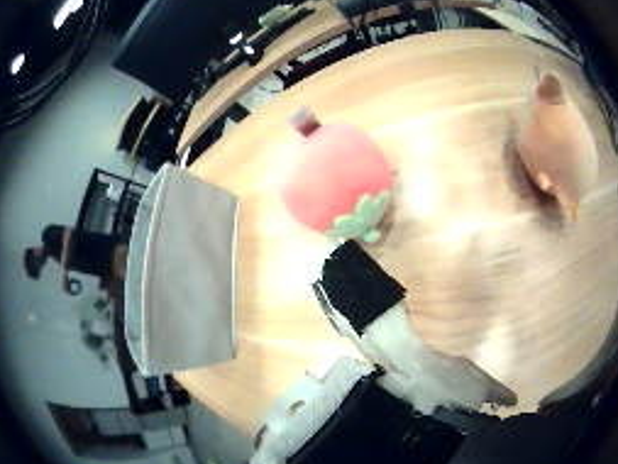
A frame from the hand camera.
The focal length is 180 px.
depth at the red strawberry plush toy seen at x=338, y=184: 156 mm
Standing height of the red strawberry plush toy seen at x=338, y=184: 93 mm
